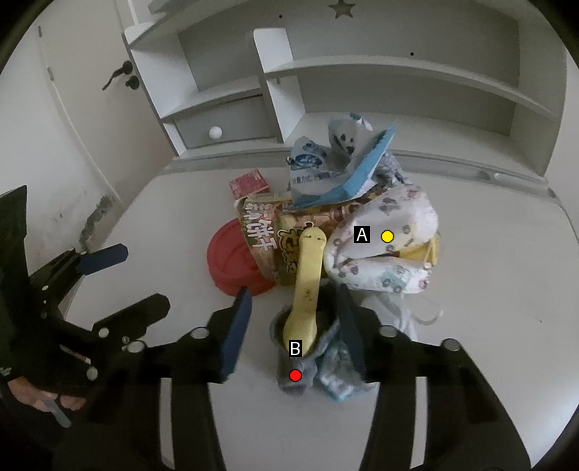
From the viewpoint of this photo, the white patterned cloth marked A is 4.8 inches away.
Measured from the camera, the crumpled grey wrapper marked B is 4.4 inches away.
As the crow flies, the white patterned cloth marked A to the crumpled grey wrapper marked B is 3.9 inches.
